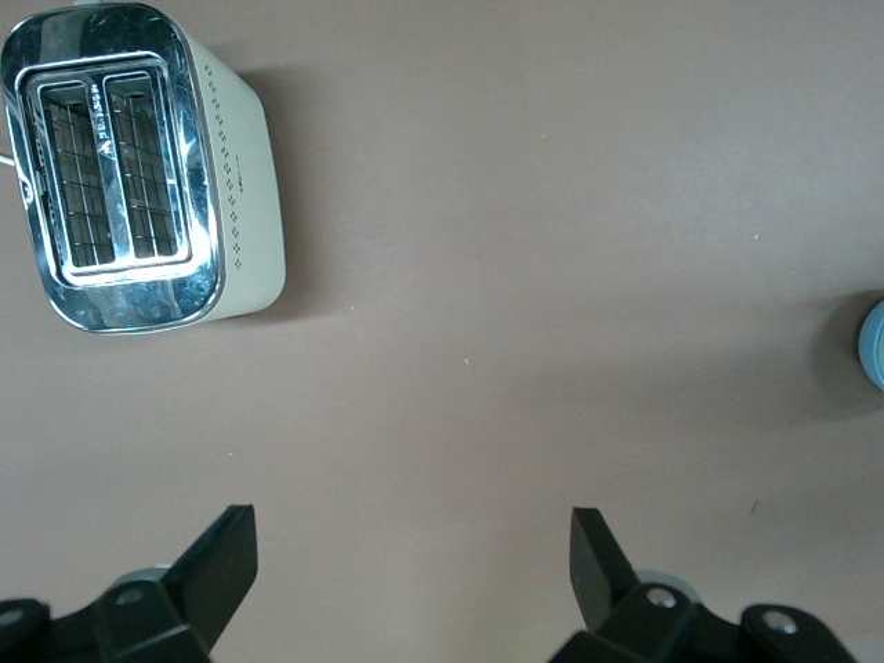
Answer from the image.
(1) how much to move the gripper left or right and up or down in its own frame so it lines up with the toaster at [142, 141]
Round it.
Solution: To line the gripper up with the toaster at [142, 141] in its own frame, it should move 24 centimetres left and 20 centimetres up.
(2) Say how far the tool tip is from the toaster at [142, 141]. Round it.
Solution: Measured at the fingertips, my distance to the toaster at [142, 141] is 43 centimetres.
